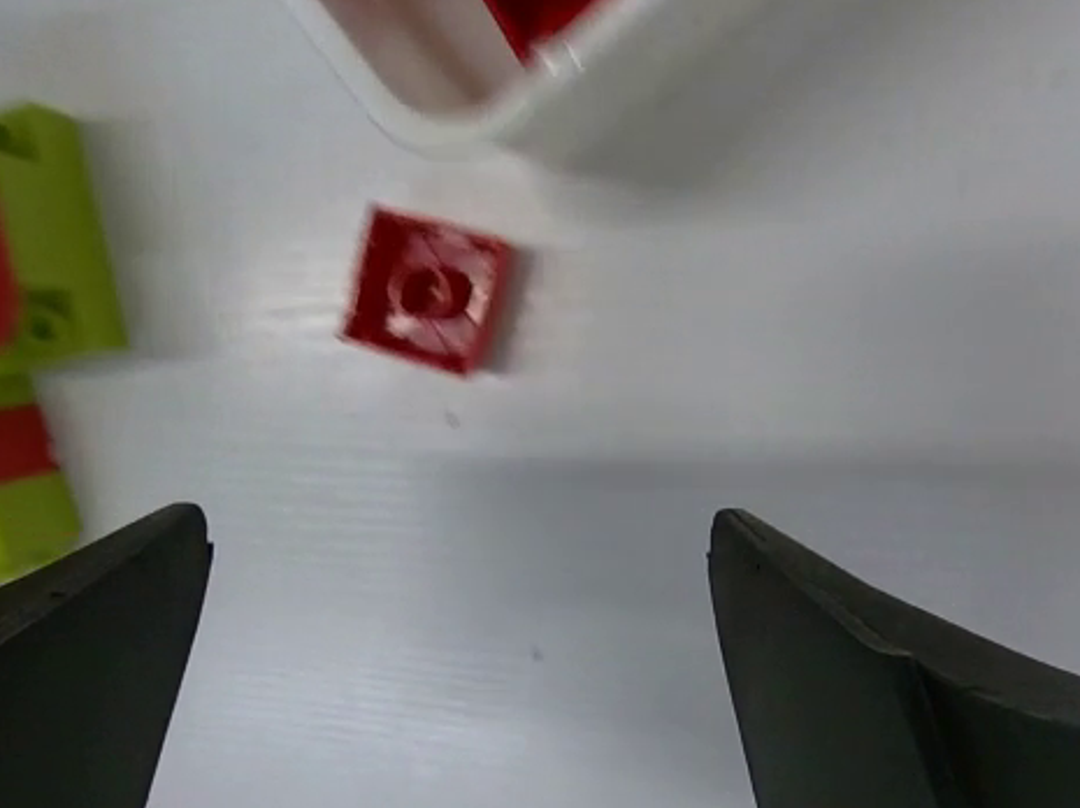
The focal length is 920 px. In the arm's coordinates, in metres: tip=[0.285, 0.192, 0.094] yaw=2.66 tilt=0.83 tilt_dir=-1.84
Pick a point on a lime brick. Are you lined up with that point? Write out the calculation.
Lime brick: pixel (33, 142)
Spot straight below the gripper: (539, 472)
Error right in the picture ≈ -0.121 m
Error up in the picture ≈ 0.080 m
Picture right, in the arm's axes = (cos(yaw), sin(yaw)) = (cos(2.66), sin(2.66)) = (-0.886, 0.463)
Picture up, in the arm's axes = (-sin(yaw), cos(yaw)) = (-0.463, -0.886)
Move = error right * picture right + error up * picture up = -0.121 * (-0.886, 0.463) + 0.080 * (-0.463, -0.886) = (0.070, -0.127) m
Target = tip + move = (0.285, 0.192) + (0.070, -0.127) = (0.355, 0.065) m
Distance to move = sqrt(0.070^2 + (-0.127)^2) = 0.145 m
Lined up (within 0.02 m)? 0.145 >= 0.02, so no
